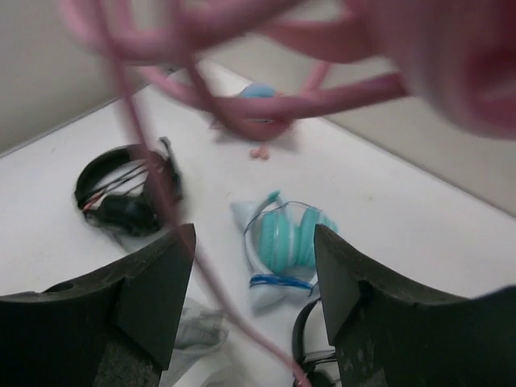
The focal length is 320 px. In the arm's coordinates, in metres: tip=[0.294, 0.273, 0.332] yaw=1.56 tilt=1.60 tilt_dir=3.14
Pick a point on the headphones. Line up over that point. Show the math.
Headphones: pixel (285, 242)
Going straight down, the gripper lands at: (244, 378)
Error right in the picture ≈ 0.048 m
Error up in the picture ≈ 0.153 m
Picture right, in the arm's axes = (cos(yaw), sin(yaw)) = (cos(1.56), sin(1.56)) = (0.011, 1.000)
Picture up, in the arm's axes = (-sin(yaw), cos(yaw)) = (-1.000, 0.011)
Move = error right × picture right + error up × picture up = 0.048 × (0.011, 1.000) + 0.153 × (-1.000, 0.011) = (-0.152, 0.050) m
Goal = tip + move = (0.294, 0.273) + (-0.152, 0.050) = (0.142, 0.323) m
Length of the move = √((-0.152)² + 0.050²) = 0.160 m
Lined up already (within 0.02 m)? 0.160 ≥ 0.02, so no
